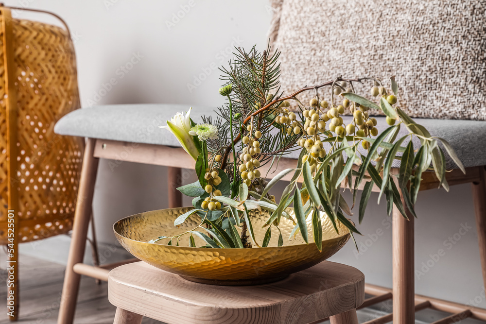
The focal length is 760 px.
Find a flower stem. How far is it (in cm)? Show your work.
Position in the image: (232, 140)
Opposite edges: (228, 94), (234, 194)
Span in pixels = √((234 − 228)² + (194 − 94)²) = 100 px
Real span ≈ 13.3 cm
Distance = focal length × real span / span in pixels = 760 × 13.3 / 100 = 101.1 cm
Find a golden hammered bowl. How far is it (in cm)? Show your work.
Position in the image: (226, 259)
Opposite edges: (117, 238), (338, 249)
Span in pixels = √((338 − 117)² + (249 − 238)²) = 221 px
Real span ≈ 28.1 cm
Distance = focal length × real span / span in pixels = 760 × 28.1 / 221 = 96.6 cm
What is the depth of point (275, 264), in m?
0.942
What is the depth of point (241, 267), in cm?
93.6
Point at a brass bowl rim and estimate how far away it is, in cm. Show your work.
Position in the image: (216, 249)
Opposite edges: (112, 228), (350, 233)
Span in pixels = √((350 − 112)² + (233 − 228)²) = 238 px
Real span ≈ 28.9 cm
Distance = focal length × real span / span in pixels = 760 × 28.9 / 238 = 92.3 cm
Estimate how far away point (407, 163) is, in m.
0.856
